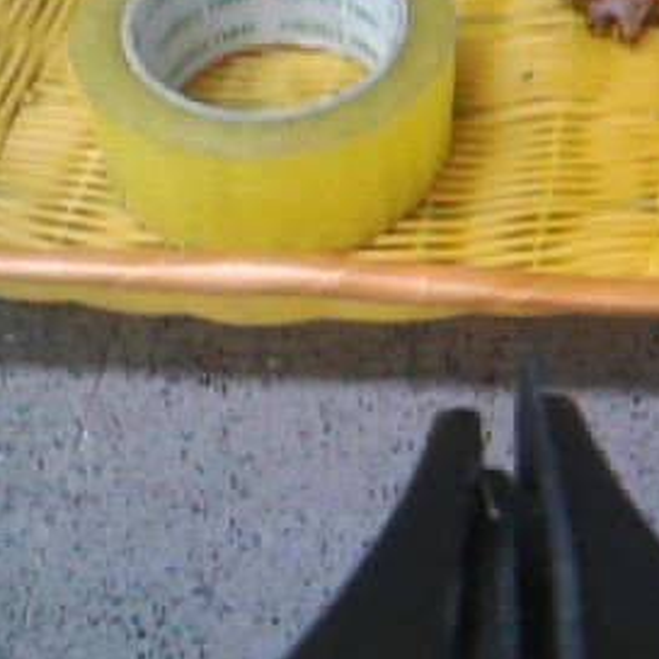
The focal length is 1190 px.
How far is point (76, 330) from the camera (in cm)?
34.7
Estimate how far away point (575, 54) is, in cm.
41.6
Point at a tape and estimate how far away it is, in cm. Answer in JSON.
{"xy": [318, 175], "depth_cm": 32.5}
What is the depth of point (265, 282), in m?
0.28
